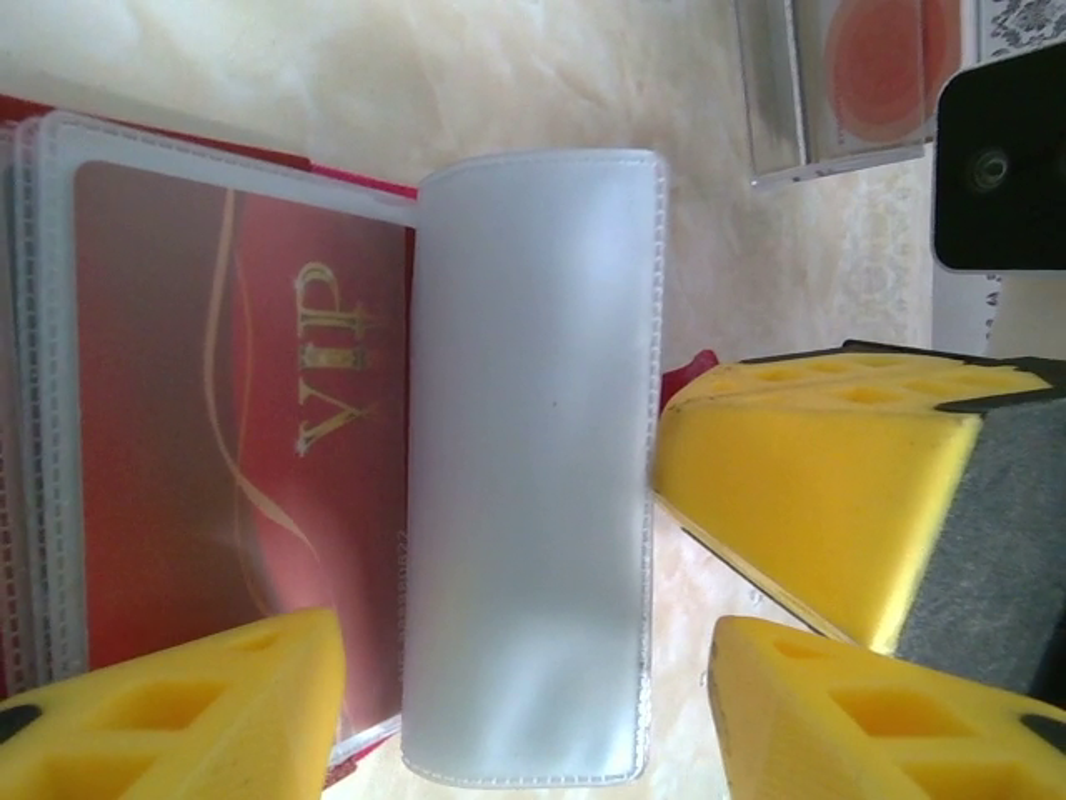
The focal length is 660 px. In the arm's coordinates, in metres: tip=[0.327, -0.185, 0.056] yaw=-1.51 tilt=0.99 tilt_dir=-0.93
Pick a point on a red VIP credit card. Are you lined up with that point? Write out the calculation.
Red VIP credit card: at (234, 434)
Spot straight below the gripper: (492, 635)
Gap right in the picture ~ -0.028 m
Gap up in the picture ~ 0.030 m
Picture right, in the arm's axes = (cos(yaw), sin(yaw)) = (cos(-1.51), sin(-1.51)) = (0.061, -0.998)
Picture up, in the arm's axes = (-sin(yaw), cos(yaw)) = (0.998, 0.061)
Move = gap right * picture right + gap up * picture up = -0.028 * (0.061, -0.998) + 0.030 * (0.998, 0.061) = (0.028, 0.030) m
Goal = tip + move = (0.327, -0.185) + (0.028, 0.030) = (0.355, -0.155) m
Length of the move = sqrt(0.028**2 + 0.030**2) = 0.041 m
Lined up (within 0.02 m)? 0.041 >= 0.02, so no
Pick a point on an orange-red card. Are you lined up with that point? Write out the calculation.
Orange-red card: at (858, 69)
Spot straight below the gripper: (492, 635)
Gap right in the picture ~ 0.166 m
Gap up in the picture ~ 0.151 m
Picture right, in the arm's axes = (cos(yaw), sin(yaw)) = (cos(-1.51), sin(-1.51)) = (0.061, -0.998)
Picture up, in the arm's axes = (-sin(yaw), cos(yaw)) = (0.998, 0.061)
Move = gap right * picture right + gap up * picture up = 0.166 * (0.061, -0.998) + 0.151 * (0.998, 0.061) = (0.161, -0.156) m
Goal = tip + move = (0.327, -0.185) + (0.161, -0.156) = (0.488, -0.341) m
Length of the move = sqrt(0.161**2 + (-0.156)**2) = 0.224 m
Lined up (within 0.02 m)? 0.224 >= 0.02, so no
